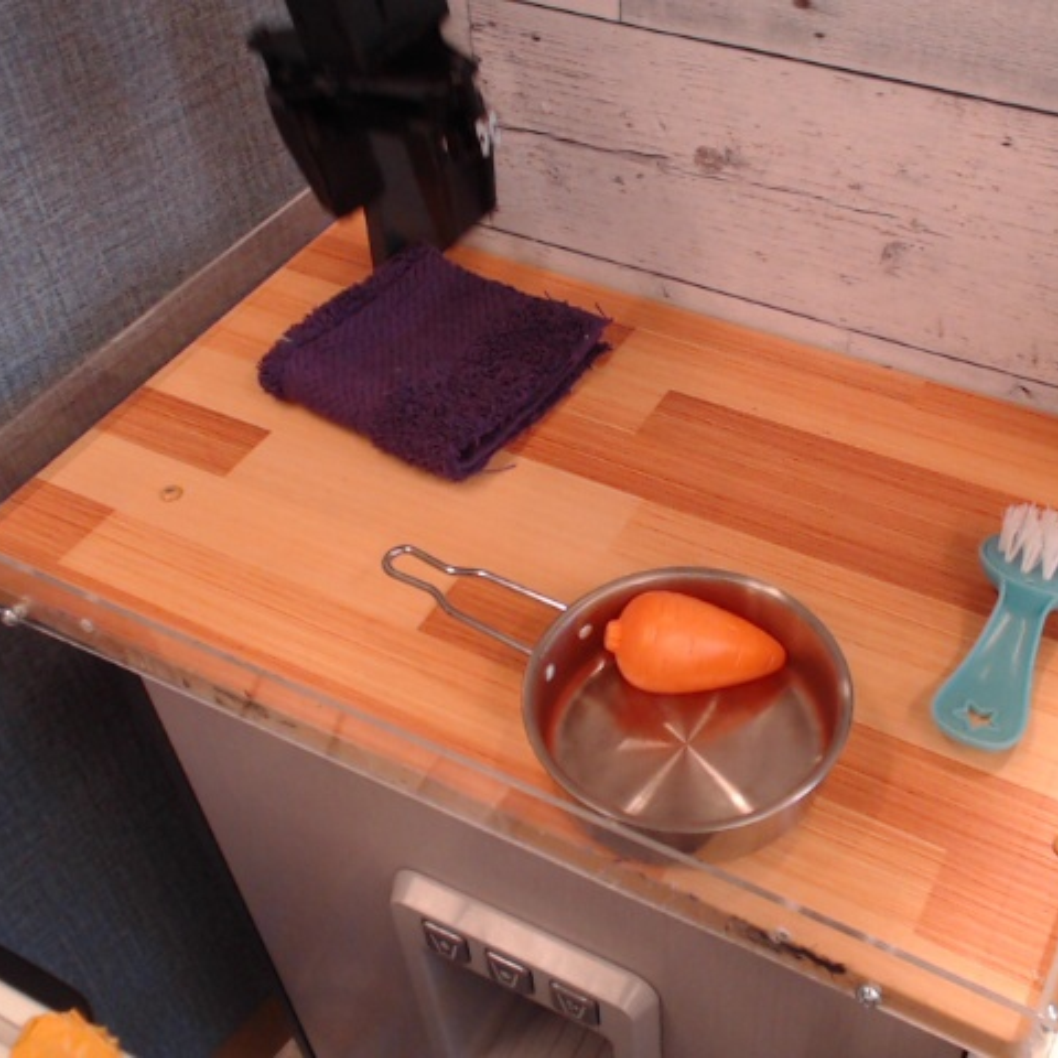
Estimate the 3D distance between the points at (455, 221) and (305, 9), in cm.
8.2
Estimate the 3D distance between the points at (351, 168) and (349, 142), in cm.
1.0
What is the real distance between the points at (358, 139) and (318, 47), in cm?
5.7
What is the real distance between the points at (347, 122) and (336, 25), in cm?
4.6
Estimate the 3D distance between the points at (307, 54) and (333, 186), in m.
0.057
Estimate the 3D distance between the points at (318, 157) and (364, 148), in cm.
2.3
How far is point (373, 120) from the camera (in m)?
0.467
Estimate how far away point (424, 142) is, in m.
0.444
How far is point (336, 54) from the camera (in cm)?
44.4
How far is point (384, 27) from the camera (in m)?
0.445
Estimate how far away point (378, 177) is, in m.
0.515
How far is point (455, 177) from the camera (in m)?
0.455
